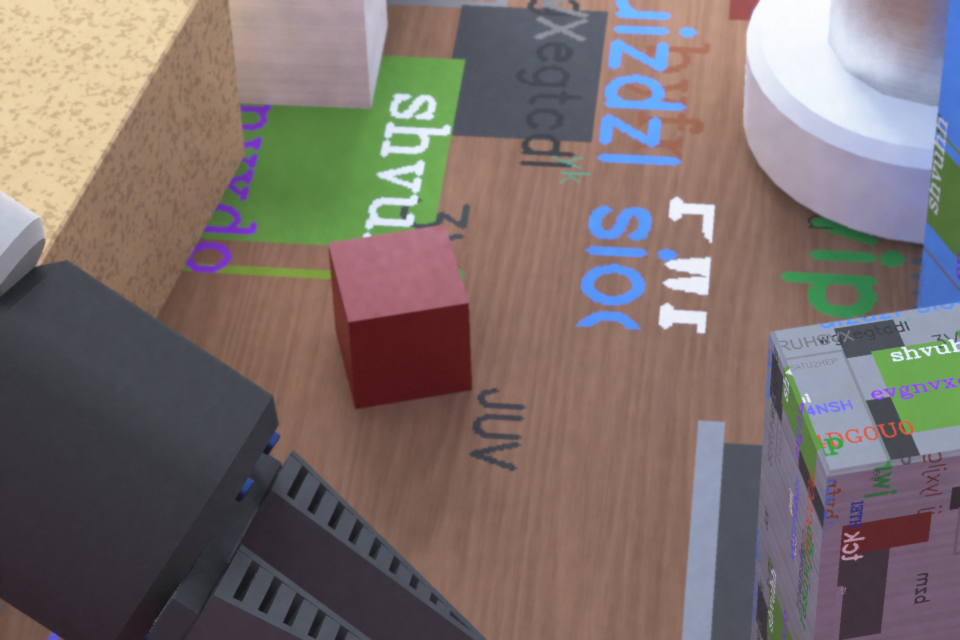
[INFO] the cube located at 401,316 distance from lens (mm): 744
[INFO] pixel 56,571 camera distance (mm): 525
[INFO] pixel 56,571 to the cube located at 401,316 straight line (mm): 231
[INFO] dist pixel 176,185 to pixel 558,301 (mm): 111
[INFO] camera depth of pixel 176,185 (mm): 787
